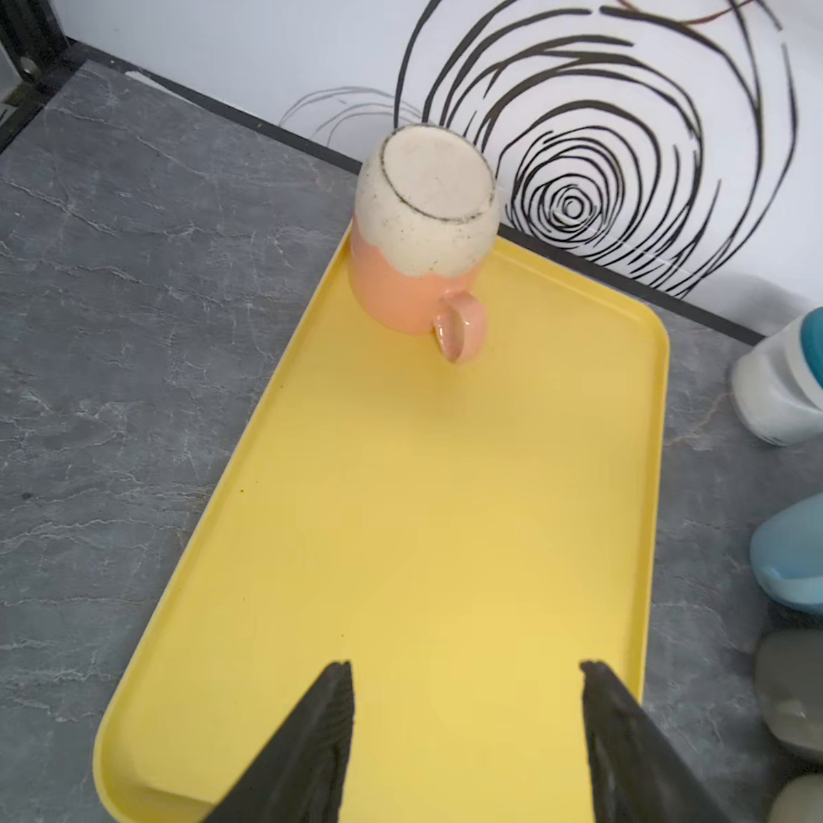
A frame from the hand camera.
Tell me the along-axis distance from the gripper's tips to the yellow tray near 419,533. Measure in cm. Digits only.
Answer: 16.3
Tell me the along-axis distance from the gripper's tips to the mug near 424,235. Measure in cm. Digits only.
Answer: 21.0
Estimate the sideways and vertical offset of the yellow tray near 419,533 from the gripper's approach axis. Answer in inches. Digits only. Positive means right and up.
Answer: -1.1, -3.9
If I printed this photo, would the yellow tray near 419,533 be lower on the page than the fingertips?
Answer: No.
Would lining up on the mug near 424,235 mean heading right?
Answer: No.
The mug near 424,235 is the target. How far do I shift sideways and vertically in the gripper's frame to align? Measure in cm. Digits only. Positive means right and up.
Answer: -2.1, 5.9
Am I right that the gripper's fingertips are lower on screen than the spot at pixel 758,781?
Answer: No.
